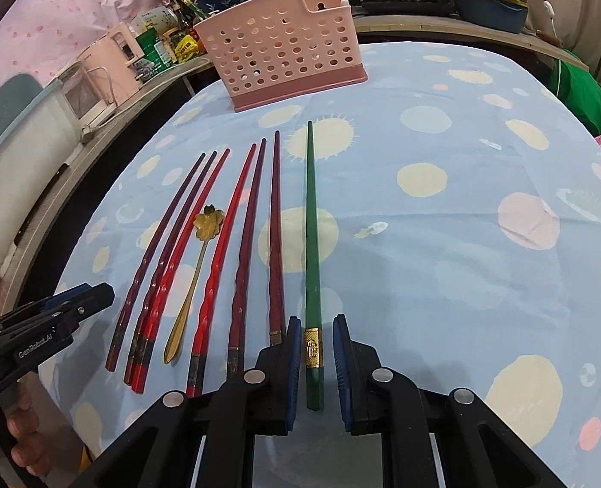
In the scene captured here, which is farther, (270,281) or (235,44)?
(235,44)

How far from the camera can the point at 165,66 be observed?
0.667 m

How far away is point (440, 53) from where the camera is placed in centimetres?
31.6

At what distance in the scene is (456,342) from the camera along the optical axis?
103 mm

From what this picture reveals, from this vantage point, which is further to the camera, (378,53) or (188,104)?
(188,104)

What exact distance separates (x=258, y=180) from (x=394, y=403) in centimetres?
19.1

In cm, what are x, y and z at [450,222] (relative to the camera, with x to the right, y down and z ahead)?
(8.9, -1.4, 13.9)

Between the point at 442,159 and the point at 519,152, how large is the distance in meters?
0.075

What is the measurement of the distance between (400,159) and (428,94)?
0.418 feet

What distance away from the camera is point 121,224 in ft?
0.866

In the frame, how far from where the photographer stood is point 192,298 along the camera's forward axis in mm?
167

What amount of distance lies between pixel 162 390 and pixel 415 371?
0.483 feet

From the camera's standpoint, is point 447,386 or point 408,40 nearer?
point 447,386

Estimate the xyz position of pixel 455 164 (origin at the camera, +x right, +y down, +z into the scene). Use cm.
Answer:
(11.0, -5.9, 16.3)

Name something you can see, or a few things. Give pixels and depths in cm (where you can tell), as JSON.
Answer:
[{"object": "gold flower-headed spoon", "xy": [206, 228], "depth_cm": 19.5}, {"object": "pink perforated utensil basket", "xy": [279, 48], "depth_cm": 25.5}, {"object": "green bag", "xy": [580, 91]}]

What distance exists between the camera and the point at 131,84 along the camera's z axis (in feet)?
1.844

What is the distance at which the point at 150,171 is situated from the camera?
0.317 m

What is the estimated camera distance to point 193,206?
229mm
